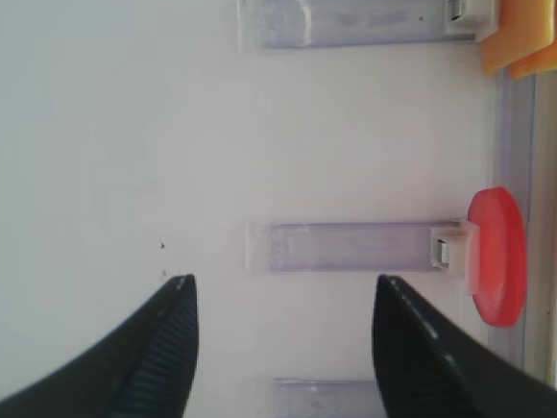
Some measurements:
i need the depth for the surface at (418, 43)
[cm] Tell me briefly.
From the lens, the surface at (418, 43) is about 30.5 centimeters away.
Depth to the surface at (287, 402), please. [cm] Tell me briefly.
The surface at (287, 402) is at a depth of 35.1 centimeters.
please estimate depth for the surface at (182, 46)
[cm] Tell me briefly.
Looking through the camera, the surface at (182, 46) is about 32.1 centimeters away.
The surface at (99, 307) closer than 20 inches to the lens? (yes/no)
Yes
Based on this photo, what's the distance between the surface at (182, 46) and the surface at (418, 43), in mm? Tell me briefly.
The surface at (182, 46) and the surface at (418, 43) sit about 158 millimeters from each other.
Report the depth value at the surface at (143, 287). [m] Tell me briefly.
The surface at (143, 287) is at a depth of 0.349 meters.
